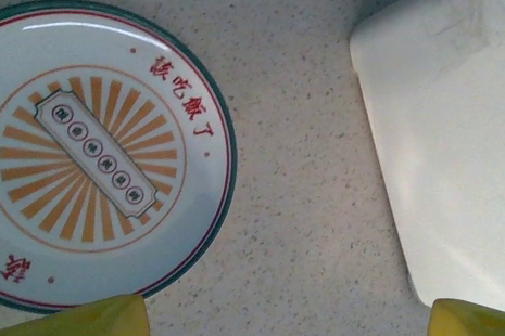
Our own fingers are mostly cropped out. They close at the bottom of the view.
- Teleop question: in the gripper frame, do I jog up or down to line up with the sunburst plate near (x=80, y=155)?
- Shift down.
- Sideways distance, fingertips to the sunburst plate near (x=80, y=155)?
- It comes to 0.122 m to the left.
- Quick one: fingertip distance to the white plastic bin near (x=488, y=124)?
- About 0.235 m.
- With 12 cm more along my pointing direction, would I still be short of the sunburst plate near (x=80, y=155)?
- yes
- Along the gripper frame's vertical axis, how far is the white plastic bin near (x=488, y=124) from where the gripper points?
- Move the gripper 0.028 m down.
